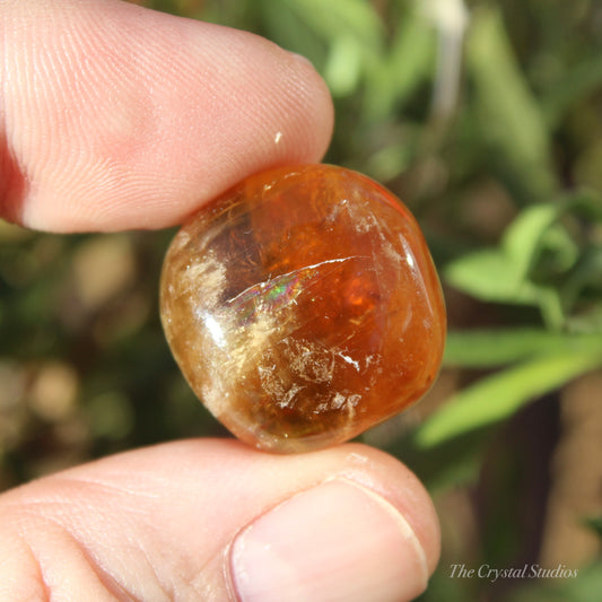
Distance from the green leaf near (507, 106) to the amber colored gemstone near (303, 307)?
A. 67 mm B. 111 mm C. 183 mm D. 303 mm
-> A.
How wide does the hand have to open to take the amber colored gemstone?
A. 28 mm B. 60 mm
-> A.
